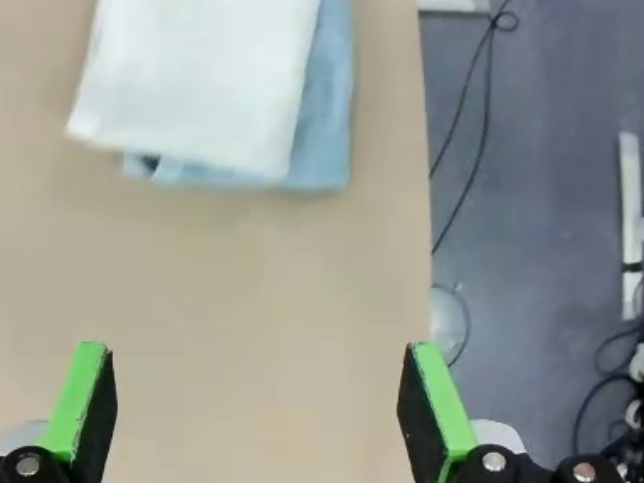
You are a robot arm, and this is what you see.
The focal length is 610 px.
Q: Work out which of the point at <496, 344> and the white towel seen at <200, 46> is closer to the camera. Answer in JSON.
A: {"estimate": "white towel seen at <200, 46>"}
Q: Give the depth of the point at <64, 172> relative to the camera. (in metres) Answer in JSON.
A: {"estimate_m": 0.469}
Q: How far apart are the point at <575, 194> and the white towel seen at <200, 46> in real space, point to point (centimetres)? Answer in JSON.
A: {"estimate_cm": 130.6}
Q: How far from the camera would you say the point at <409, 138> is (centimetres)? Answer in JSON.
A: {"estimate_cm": 51.2}
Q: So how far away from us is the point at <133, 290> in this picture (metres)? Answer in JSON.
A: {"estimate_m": 0.487}
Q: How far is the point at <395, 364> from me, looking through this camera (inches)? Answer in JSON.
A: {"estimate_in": 20.7}
